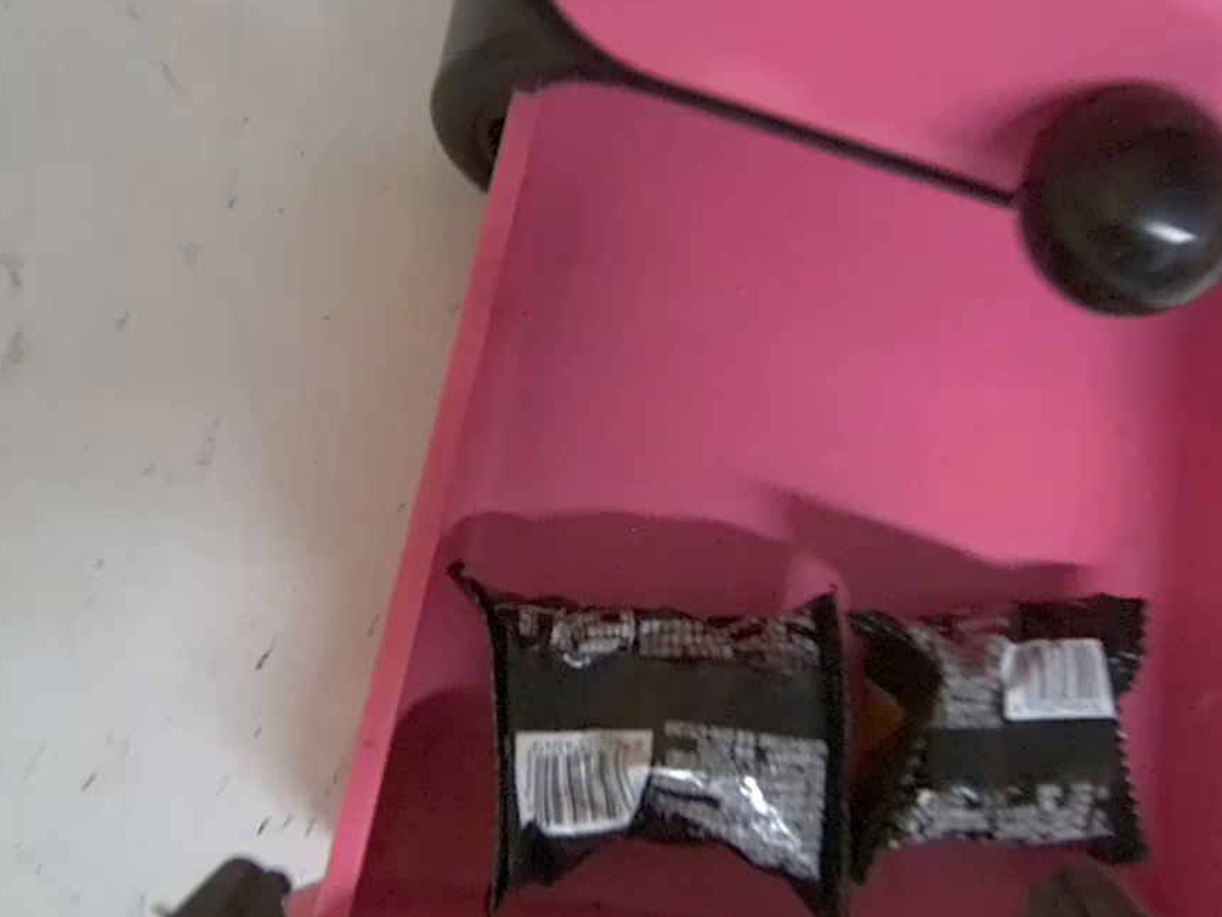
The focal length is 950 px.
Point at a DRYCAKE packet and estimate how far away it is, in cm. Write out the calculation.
Position in the image: (673, 721)
Edge pixels: (497, 740), (845, 748)
Size in the image = √((845 − 497)² + (748 − 740)²) = 348 px
Real size ≈ 6.2 cm
Depth = focal length × real size ÷ size in the image = 950 × 6.2 ÷ 348 = 16.9 cm
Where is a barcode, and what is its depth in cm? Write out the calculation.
Position in the image: (578, 769)
Edge pixels: (514, 783), (646, 783)
Size in the image = 646 − 514 = 132 px
Real size ≈ 2.1 cm
Depth = focal length × real size ÷ size in the image = 950 × 2.1 ÷ 132 = 15.1 cm
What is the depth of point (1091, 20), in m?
0.121
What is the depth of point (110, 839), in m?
0.161
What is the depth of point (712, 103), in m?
0.152
